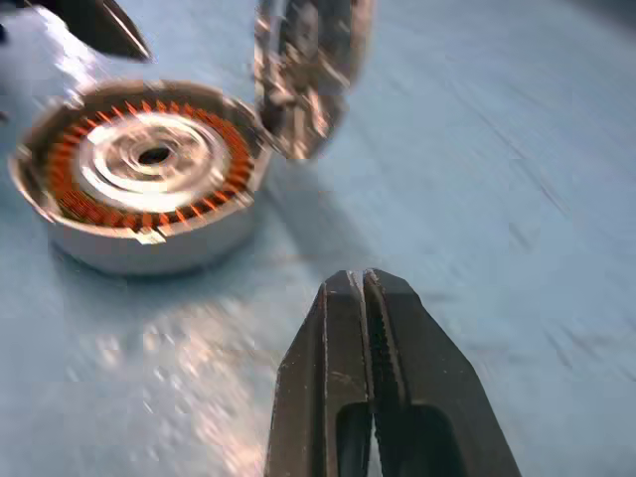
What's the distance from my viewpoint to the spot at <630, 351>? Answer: 17.0 cm
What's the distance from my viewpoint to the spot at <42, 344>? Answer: 13.3 cm
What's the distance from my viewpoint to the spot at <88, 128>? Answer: 17.0 cm
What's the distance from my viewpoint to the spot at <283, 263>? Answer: 17.0 cm
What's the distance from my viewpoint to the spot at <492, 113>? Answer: 26.7 cm
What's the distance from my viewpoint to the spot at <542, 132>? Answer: 26.2 cm
